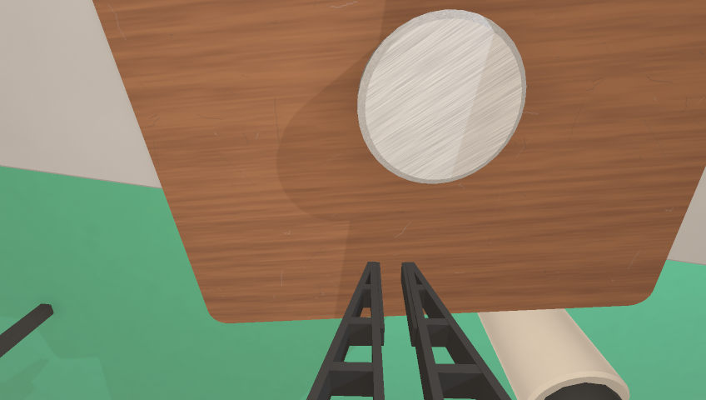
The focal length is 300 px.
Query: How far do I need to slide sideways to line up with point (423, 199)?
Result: 3.1 centimeters right.
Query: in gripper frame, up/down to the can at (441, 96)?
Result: 5.6 centimeters up.
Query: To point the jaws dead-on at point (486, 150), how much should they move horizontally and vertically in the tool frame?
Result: 5.4 centimeters right; 2.8 centimeters up.
